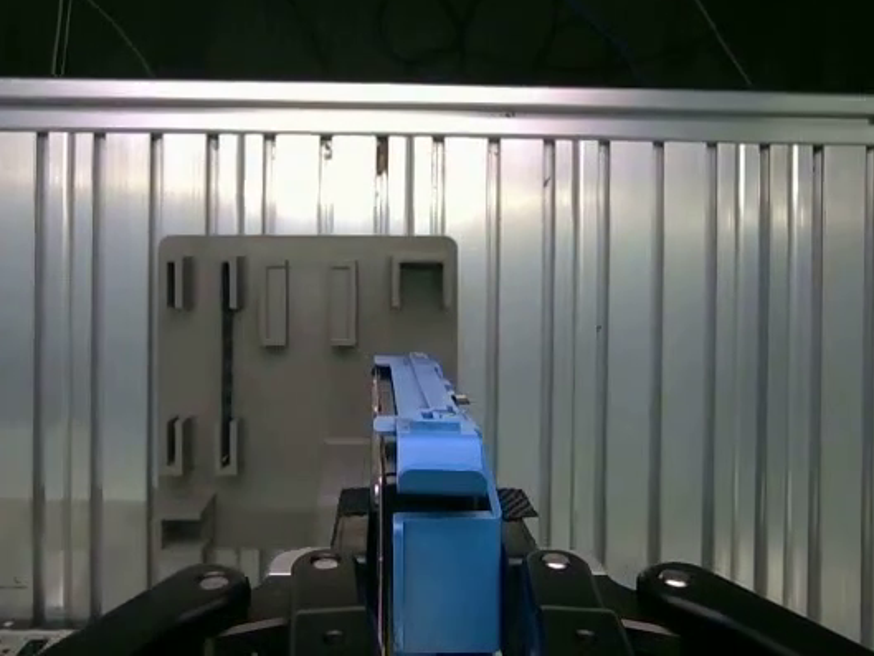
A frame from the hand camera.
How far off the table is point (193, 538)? Approx. 3.4 cm.
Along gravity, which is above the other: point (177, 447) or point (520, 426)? Point (177, 447).
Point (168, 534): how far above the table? Approx. 3.7 cm.
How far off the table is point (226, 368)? Approx. 1.8 cm.
